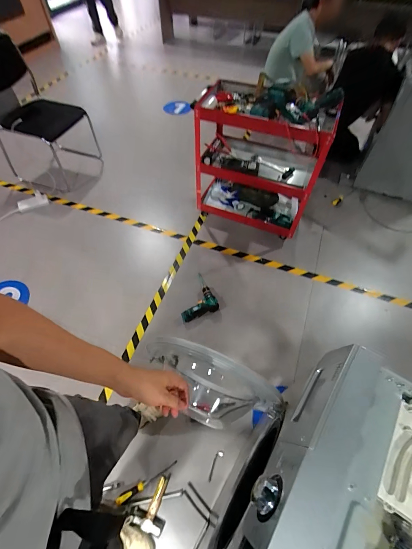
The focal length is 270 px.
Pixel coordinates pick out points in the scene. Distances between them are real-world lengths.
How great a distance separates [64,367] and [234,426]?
0.955 meters

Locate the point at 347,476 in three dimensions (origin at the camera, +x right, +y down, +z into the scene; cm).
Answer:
(21.9, 31.3, 41.8)

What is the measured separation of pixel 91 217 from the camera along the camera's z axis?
1.888 metres

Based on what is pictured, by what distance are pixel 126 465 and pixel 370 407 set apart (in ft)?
3.300

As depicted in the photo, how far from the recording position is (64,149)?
7.291ft

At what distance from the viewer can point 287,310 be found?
4.747 feet

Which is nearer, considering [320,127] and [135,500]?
[135,500]

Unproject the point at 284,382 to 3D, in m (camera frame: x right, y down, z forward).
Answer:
(0.347, 0.479, 1.193)

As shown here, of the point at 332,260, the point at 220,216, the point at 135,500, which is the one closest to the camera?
the point at 135,500

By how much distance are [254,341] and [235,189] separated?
97.9 centimetres

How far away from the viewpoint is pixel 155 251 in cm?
186.9

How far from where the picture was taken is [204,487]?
3.359 ft

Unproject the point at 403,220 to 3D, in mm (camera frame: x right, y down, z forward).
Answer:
(1313, -361, 1794)

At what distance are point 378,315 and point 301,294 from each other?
1.328 ft

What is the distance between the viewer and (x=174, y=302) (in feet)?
4.821

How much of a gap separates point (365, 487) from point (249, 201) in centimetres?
156.3

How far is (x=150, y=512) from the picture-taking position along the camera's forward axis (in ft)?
3.215

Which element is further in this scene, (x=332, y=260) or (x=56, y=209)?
(x=56, y=209)

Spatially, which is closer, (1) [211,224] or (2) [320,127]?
(2) [320,127]

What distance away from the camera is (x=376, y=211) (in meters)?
1.860

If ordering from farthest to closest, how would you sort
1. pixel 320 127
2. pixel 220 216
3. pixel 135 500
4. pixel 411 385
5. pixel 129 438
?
pixel 220 216
pixel 320 127
pixel 135 500
pixel 129 438
pixel 411 385

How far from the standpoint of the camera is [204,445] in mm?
1102

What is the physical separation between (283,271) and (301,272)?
0.099m
